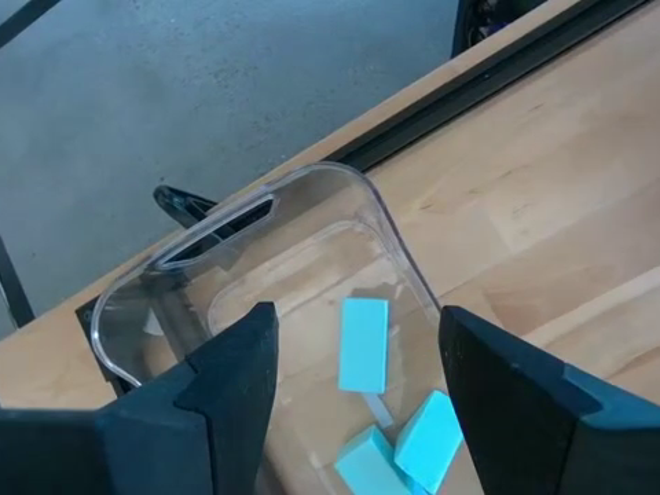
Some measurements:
1. Operator question: is the smooth mint-teal block at (365,311) on the right of the gripper? (Y/N)
Y
2. distance camera the smooth mint-teal block at (365,311)
Give it in mm. No need to be exact. Digits only.
304
